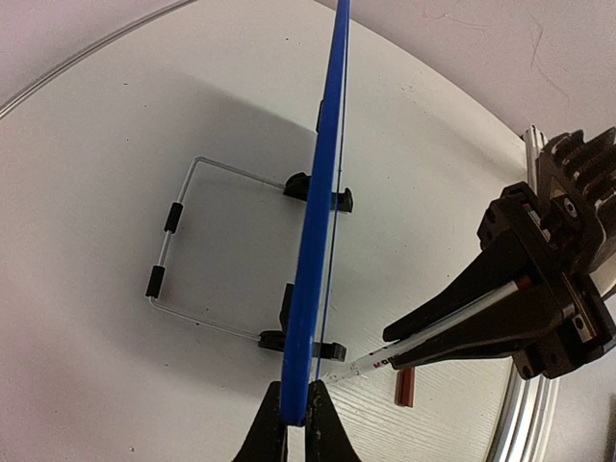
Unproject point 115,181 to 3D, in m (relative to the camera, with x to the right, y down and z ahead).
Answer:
(-0.186, -0.044, 0.295)

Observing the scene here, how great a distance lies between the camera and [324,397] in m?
0.080

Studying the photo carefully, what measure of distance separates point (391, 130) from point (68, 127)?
0.424m

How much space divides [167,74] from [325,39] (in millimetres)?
291

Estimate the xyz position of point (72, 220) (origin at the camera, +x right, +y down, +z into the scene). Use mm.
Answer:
(-218, -4, 264)

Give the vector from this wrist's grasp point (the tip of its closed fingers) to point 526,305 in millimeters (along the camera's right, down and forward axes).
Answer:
(101, -16, 26)

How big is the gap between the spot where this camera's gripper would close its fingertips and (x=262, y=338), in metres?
0.181

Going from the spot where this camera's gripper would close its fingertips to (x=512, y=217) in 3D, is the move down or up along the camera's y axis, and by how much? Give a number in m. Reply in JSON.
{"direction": "up", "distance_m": 0.056}

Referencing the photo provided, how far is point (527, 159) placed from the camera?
54.8 cm

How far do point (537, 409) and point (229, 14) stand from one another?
0.764 meters

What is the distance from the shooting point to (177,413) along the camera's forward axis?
0.723 feet

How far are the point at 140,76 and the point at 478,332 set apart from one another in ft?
1.475

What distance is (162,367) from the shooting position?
0.234 metres

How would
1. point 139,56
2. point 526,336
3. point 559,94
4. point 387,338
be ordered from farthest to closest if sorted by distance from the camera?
point 559,94
point 139,56
point 387,338
point 526,336

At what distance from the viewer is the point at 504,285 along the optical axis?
0.131m

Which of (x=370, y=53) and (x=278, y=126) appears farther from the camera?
(x=370, y=53)

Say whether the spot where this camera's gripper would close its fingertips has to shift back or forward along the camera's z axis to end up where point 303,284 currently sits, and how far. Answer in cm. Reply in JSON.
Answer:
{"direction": "back", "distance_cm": 2.0}

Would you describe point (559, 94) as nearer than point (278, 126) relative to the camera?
No

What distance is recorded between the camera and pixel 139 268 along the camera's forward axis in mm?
266

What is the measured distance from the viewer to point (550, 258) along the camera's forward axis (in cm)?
12.5

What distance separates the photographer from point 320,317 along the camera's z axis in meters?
0.290

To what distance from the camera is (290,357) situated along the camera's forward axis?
7.1 centimetres

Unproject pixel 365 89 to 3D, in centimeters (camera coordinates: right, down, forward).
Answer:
(10.2, -20.9, 47.3)

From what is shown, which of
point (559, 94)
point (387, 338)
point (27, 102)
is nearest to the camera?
point (387, 338)

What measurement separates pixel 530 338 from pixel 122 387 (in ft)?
0.927

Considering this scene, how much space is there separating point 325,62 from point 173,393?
1.621ft

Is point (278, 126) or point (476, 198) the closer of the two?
point (278, 126)
